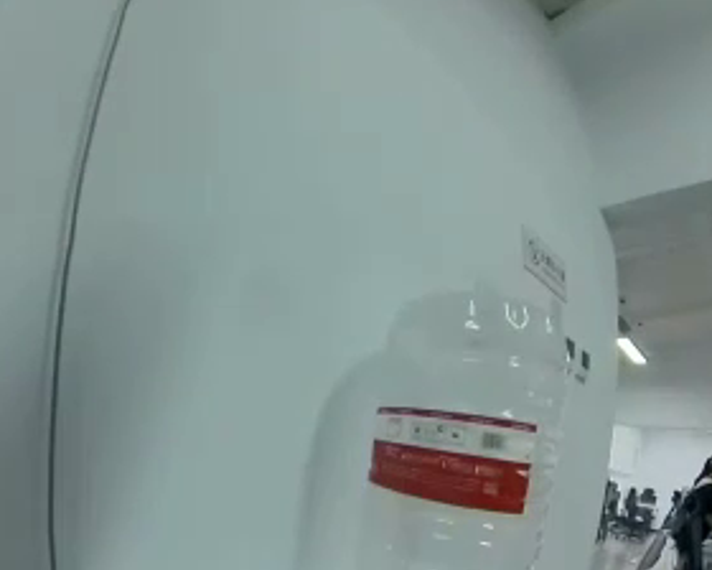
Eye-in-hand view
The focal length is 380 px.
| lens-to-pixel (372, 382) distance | 60 centimetres. |
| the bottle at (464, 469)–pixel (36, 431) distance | 47 centimetres. |
